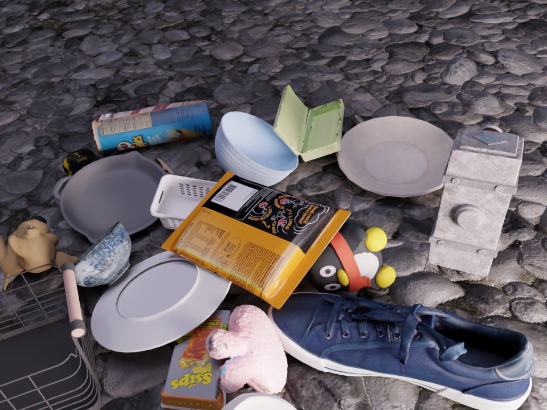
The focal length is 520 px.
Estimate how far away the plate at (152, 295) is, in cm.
71.5
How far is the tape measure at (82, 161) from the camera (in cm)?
100.9
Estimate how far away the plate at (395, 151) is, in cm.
86.2
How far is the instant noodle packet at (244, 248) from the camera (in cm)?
71.2
